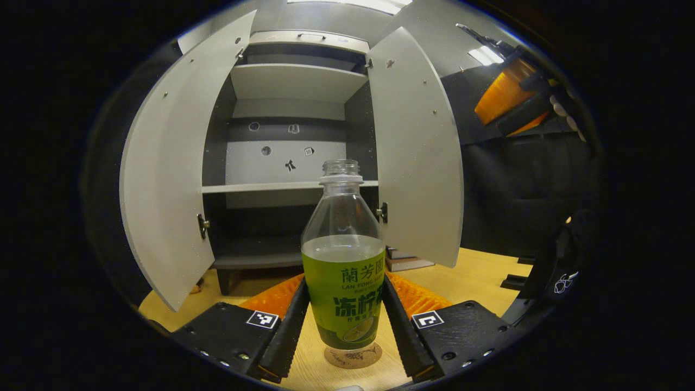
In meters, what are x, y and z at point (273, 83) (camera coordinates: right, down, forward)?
(-0.258, -0.463, 0.445)

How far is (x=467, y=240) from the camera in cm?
91.3

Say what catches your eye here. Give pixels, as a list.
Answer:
- round cork coaster (353, 357)
- clear green-labelled plastic bottle (342, 261)

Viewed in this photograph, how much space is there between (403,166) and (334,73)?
1.417ft

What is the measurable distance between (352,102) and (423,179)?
0.503 meters

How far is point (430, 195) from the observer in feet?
1.025

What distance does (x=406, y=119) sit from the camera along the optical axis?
0.343 m

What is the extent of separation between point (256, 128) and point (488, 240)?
1377 mm

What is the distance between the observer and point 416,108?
308 mm

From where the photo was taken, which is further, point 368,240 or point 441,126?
point 441,126

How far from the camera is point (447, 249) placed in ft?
0.902

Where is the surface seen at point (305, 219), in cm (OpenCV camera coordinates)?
(-15.0, 9.0, 62.5)

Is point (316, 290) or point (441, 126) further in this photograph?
point (441, 126)

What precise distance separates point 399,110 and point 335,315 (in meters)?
0.449

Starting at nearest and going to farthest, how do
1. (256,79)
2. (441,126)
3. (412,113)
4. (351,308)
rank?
(351,308) < (441,126) < (412,113) < (256,79)

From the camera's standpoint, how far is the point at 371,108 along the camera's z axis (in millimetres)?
475

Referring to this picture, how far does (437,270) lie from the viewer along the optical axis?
0.472 metres

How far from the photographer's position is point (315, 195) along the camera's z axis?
24.98 inches
